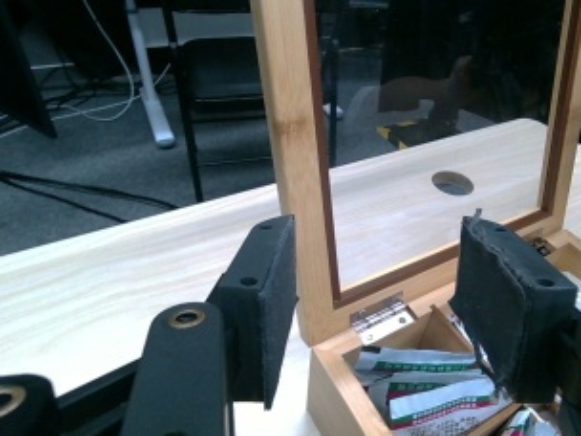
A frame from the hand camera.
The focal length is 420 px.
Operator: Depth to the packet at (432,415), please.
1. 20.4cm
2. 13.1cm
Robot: 1. 20.4cm
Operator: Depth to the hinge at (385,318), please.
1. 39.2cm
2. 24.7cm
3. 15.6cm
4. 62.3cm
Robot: 2. 24.7cm
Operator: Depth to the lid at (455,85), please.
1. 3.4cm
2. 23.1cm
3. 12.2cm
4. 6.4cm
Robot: 2. 23.1cm
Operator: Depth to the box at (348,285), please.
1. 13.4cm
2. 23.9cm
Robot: 2. 23.9cm
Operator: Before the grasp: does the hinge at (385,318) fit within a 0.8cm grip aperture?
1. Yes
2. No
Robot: 2. No
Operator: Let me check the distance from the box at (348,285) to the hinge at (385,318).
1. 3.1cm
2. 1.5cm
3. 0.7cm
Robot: 1. 3.1cm
